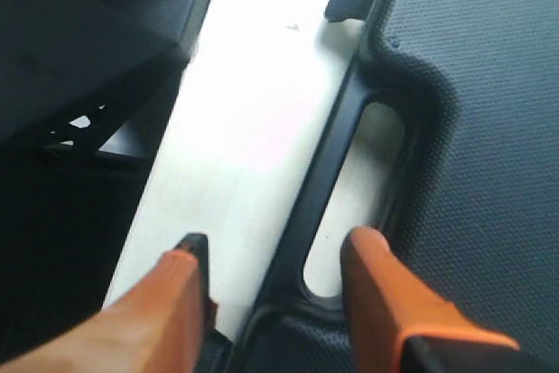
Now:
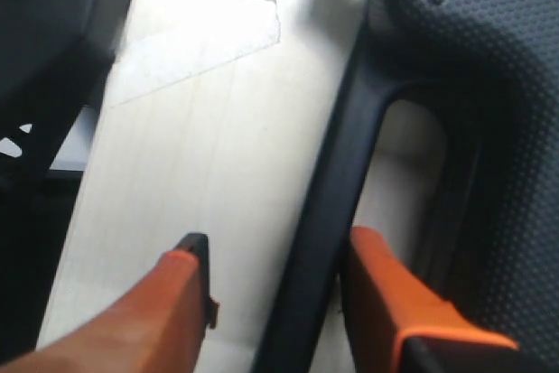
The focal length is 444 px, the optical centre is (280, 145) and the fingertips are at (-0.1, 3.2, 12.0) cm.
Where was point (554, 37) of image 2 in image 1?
[459, 70]
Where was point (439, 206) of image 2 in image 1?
[394, 172]
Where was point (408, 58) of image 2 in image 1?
[379, 76]
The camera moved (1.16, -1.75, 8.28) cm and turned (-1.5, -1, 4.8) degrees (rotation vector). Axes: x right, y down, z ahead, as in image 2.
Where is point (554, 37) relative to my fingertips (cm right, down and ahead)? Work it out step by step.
Same point in image 1: (459, 70)
Lens distortion: small
With the camera's turn undone = (459, 70) rotated by (1.5, 1, -4.8) degrees = (462, 42)
Disparity in x = 462 - 554 = -92 px
Pixels from centre = 462 - 280 = 182 px
Depth = (focal length * move right - pixels from centre * move ahead) / disparity = (444 * 1.16 - 182 * 8.28) / (-92) = (515.04 - 1506.96) / (-92) = -991.92 / (-92) = 10.8 cm
Right of the camera = (x - centre x) * depth / focal length = (554 - 280) * 10.8 / 444 = 6.7 cm
Down from the camera = (y - centre y) * depth / focal length = (37 - 145) * 10.8 / 444 = -2.6 cm
Offset = (right, down, depth) - fingertips = (6.7, -2.6, 10.8) - (-0.1, 3.2, 12.0) = (6.8, -5.8, -1.2) cm
Is that point where the fingertips would close? no
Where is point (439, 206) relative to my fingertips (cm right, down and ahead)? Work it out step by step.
Same point in image 1: (394, 172)
Lens distortion: small
With the camera's turn undone = (394, 172) rotated by (1.5, 1, -4.8) degrees = (404, 150)
Disparity in y = 150 - 206 = -56 px
Pixels from centre = 150 - 145 = 5 px
Depth = (focal length * move down - pixels from centre * move ahead) / disparity = (444 * (-1.75) - 5 * 8.28) / (-56) = (-777 - 41.4) / (-56) = -818.4 / (-56) = 14.6 cm
Right of the camera = (x - centre x) * depth / focal length = (439 - 280) * 14.6 / 444 = 5.2 cm
Down from the camera = (y - centre y) * depth / focal length = (206 - 145) * 14.6 / 444 = 2.0 cm
Offset = (right, down, depth) - fingertips = (5.2, 2.0, 14.6) - (-0.1, 3.2, 12.0) = (5.3, -1.2, 2.6) cm
Is that point where the fingertips would close? no
